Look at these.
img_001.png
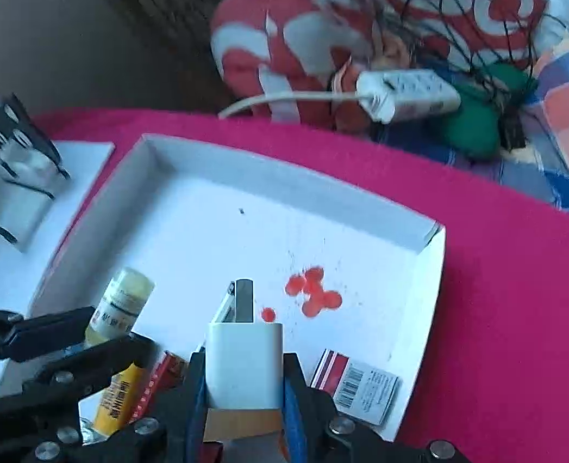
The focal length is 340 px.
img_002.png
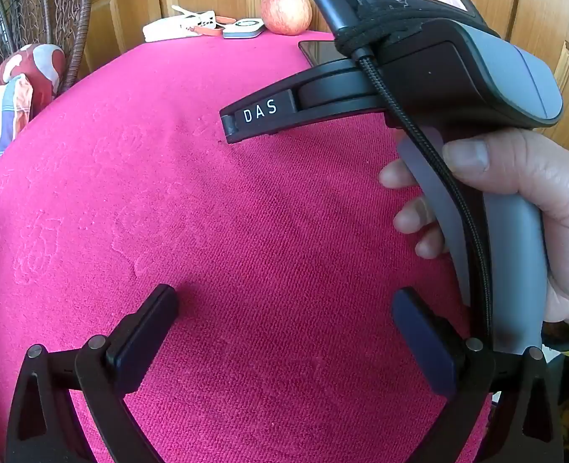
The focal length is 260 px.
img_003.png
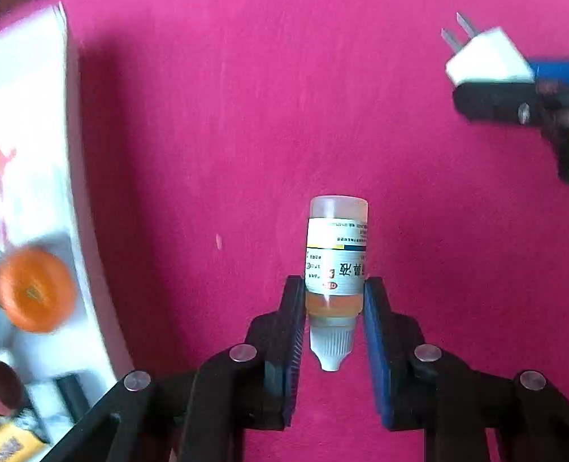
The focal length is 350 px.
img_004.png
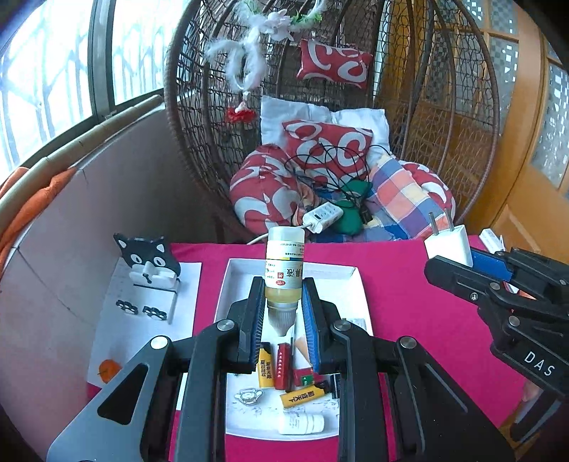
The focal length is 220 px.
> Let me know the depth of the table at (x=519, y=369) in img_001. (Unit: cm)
Estimated at 20.0 cm.
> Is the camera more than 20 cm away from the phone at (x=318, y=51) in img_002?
Yes
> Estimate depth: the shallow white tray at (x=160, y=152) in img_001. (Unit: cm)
27.5 cm, roughly.
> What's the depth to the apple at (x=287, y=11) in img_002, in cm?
About 28.0 cm.
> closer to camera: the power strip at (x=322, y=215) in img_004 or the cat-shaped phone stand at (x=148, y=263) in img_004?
Looks like the cat-shaped phone stand.
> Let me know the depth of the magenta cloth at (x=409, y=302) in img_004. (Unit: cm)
Roughly 40.1 cm from the viewpoint.
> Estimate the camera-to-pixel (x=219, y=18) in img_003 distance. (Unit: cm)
It's 20.7 cm away.
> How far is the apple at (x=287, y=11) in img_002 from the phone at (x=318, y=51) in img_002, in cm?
Around 11.3 cm.
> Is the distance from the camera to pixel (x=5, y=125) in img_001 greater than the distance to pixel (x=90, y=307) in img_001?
Yes
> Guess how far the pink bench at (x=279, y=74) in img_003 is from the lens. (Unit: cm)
Looks like 20.0 cm.
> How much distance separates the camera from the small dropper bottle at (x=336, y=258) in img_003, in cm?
Its depth is about 11.4 cm.
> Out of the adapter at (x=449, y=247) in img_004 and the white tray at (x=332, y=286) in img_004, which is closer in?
Going with the adapter.
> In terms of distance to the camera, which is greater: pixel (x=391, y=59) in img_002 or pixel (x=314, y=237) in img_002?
Farther: pixel (x=314, y=237) in img_002
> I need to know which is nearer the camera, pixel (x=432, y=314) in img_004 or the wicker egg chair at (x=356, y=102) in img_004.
The closer one is pixel (x=432, y=314) in img_004.
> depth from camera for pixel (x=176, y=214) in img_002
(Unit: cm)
It's roughly 13.9 cm from the lens.
